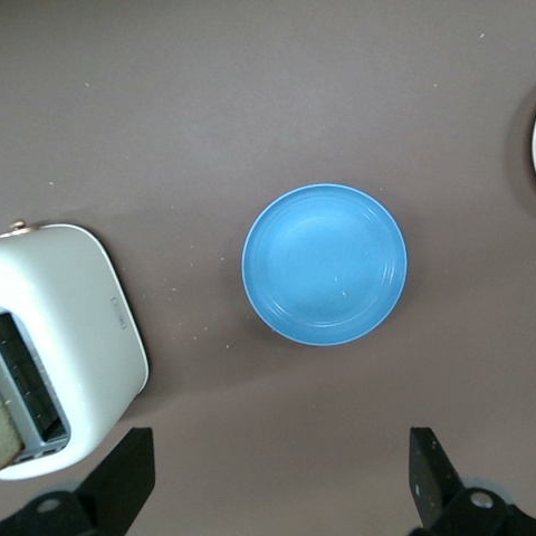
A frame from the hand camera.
**How far does the TCP still need to travel forward to reach the level of the toaster near (37, 298)? Answer in centimeters. Round it.**
21 cm

**How far left/right must the TCP travel to sit in line with the toaster near (37, 298)? Answer in centimeters. Round it.**
23 cm left

**in the cam frame, jaws up or down toward the toaster near (37, 298)**
up

